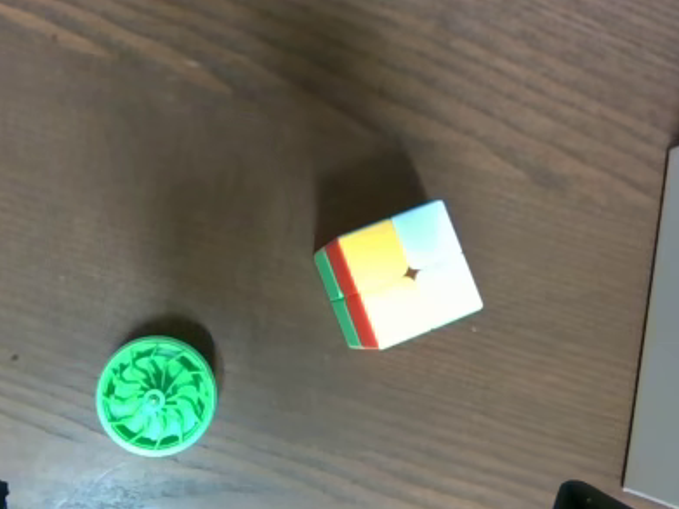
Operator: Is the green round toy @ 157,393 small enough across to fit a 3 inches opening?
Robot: yes
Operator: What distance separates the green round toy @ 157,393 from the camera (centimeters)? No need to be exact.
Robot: 24 centimeters
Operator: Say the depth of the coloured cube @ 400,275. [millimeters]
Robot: 231 millimeters
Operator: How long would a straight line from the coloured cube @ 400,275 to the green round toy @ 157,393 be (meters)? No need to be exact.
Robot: 0.11 meters
